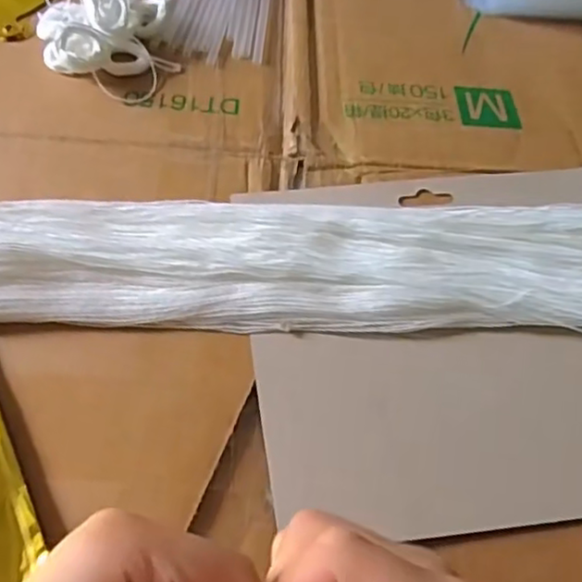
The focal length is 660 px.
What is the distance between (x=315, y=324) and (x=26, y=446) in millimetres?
125

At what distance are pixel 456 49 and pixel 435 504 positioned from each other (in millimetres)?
275

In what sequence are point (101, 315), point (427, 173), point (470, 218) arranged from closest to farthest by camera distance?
point (101, 315) → point (470, 218) → point (427, 173)

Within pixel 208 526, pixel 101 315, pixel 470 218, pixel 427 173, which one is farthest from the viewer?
pixel 427 173

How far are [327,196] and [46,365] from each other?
15.5 cm

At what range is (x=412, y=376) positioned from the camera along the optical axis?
0.286 meters

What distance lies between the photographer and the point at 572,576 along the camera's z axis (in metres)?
0.255

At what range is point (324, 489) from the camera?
0.258 metres

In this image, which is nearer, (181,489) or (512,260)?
(181,489)

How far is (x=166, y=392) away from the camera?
0.272m

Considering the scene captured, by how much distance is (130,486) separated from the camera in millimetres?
249

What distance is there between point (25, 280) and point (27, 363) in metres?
0.034

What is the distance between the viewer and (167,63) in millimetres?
371

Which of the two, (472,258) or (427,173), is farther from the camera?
(427,173)

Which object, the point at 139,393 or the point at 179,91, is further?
the point at 179,91

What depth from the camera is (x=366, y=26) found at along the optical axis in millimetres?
410

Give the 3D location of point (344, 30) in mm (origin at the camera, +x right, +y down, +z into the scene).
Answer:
(33, -162, 404)

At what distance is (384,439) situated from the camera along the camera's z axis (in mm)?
273

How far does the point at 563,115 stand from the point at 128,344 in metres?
0.272

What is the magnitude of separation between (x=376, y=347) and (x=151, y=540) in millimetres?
155

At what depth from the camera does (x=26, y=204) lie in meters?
0.289

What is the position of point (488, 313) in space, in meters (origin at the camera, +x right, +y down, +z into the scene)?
(0.084, 0.009, 0.291)

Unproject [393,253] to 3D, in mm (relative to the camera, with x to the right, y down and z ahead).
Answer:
(45, -17, 297)
